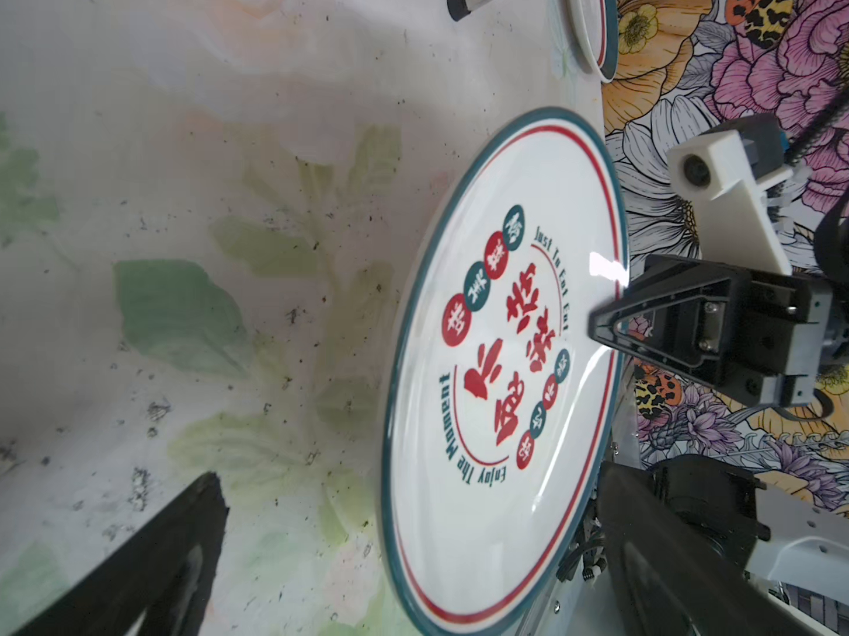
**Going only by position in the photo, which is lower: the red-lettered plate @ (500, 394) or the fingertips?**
The fingertips.

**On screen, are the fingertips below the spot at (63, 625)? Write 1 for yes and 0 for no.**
0.

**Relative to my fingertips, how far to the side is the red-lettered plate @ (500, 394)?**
Right: 3.6 cm.

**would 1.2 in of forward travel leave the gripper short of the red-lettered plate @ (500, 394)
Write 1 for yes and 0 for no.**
1

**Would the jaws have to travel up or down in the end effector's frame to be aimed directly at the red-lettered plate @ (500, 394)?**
Down.

